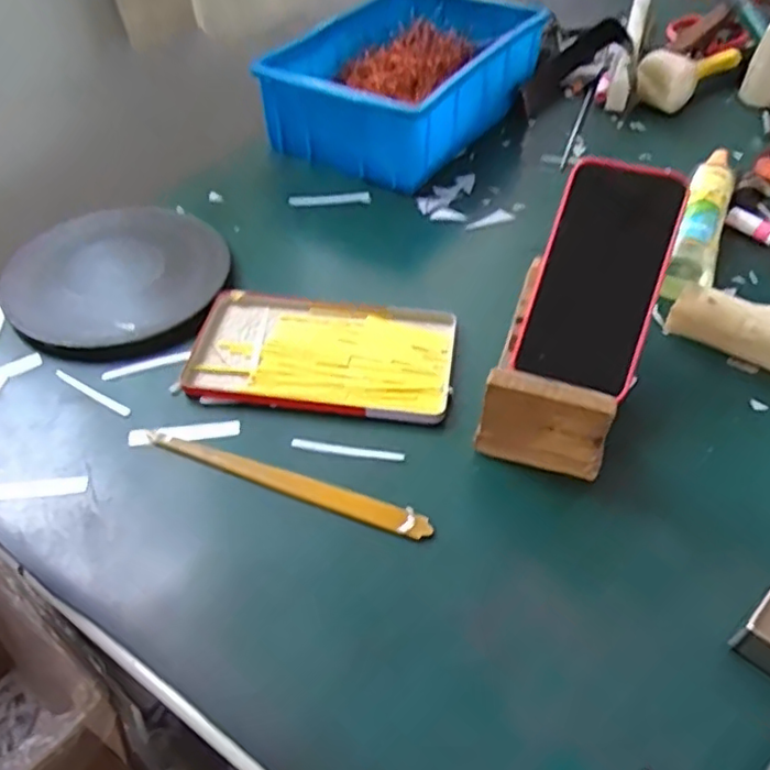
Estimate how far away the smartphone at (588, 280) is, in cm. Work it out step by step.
Opposite edges: (633, 164), (568, 386)
Real size parallel to the image plane ≈ 16.1 cm
Size in the image = √((633 − 568)² + (386 − 164)²) = 231 px
Focal length ≈ 670 px
Distance = focal length × real size / size in the image = 670 × 16.1 / 231 = 46.7 cm
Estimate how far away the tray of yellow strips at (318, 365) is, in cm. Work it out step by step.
Opposite edges: (195, 341), (453, 369)
Real size parallel to the image plane ≈ 20.6 cm
Size in the image = √((453 − 195)² + (369 − 341)²) = 260 px
Distance = focal length × real size / size in the image = 670 × 20.6 / 260 = 53.1 cm
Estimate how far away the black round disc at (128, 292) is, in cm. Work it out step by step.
Opposite edges: (0, 308), (232, 259)
Real size parallel to the image plane ≈ 20.9 cm
Size in the image = √((232 − 0)² + (308 − 259)²) = 237 px
Distance = focal length × real size / size in the image = 670 × 20.9 / 237 = 59.1 cm
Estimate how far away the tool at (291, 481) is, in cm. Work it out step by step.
Opposite edges: (149, 438), (434, 532)
Real size parallel to the image plane ≈ 20.5 cm
Size in the image = √((434 − 149)² + (532 − 438)²) = 300 px
Distance = focal length × real size / size in the image = 670 × 20.5 / 300 = 45.8 cm
